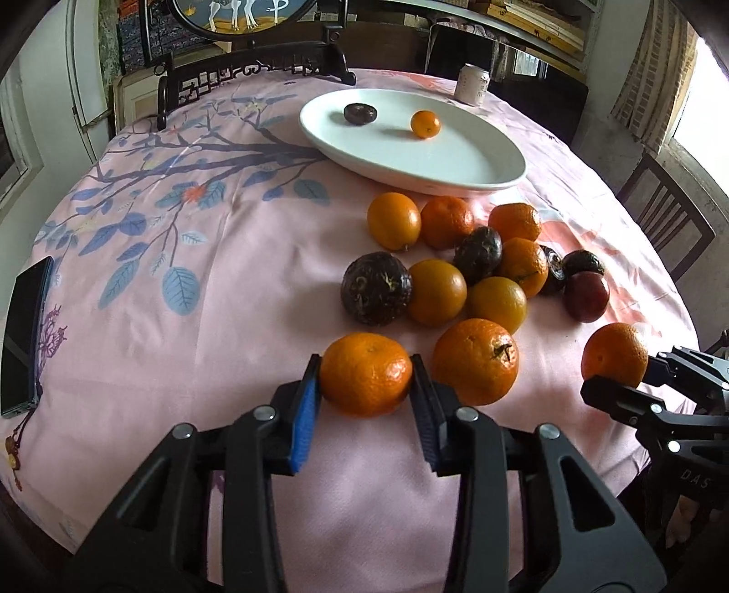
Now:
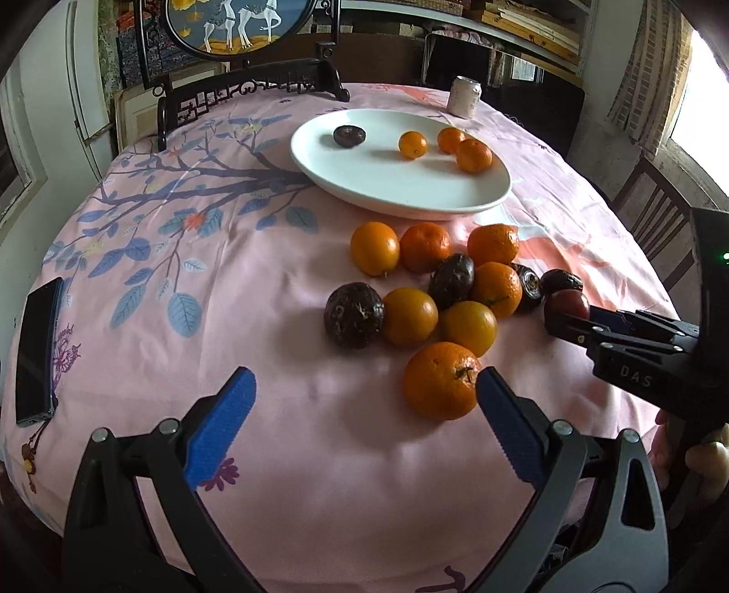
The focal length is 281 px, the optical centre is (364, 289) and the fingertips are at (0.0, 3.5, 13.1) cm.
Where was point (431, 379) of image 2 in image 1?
[466, 358]
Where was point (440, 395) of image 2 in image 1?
[477, 376]
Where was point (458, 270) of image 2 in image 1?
[487, 243]
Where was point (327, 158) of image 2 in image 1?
[338, 132]
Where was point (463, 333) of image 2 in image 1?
[494, 309]
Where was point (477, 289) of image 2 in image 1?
[505, 265]
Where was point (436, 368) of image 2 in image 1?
[472, 346]
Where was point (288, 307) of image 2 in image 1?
[298, 282]
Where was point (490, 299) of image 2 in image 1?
[520, 275]
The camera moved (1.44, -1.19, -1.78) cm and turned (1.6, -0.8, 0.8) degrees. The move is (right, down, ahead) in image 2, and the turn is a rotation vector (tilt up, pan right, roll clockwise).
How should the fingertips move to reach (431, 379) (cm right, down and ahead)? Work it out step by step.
Same point in image 1: (466, 358)
Lens distortion: too large to triangulate
Depth by eye: about 13.1 cm
Right of the camera: about 3.3 cm
Down from the camera: about 4.4 cm
From the fingertips = (right, down, depth) - fingertips = (3.3, 4.4, 13.1) - (0.0, 3.5, 13.1) = (3.3, 0.9, 0.0) cm
Between the fingers? maybe
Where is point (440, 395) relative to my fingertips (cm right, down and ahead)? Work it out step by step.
Same point in image 1: (477, 376)
Lens distortion: too large to triangulate
Depth by eye: about 12.7 cm
Right of the camera: about 3.7 cm
Down from the camera: about 5.2 cm
From the fingertips = (right, down, depth) - fingertips = (3.7, 5.2, 12.7) - (0.0, 3.5, 13.1) = (3.7, 1.7, -0.4) cm
Between the fingers? maybe
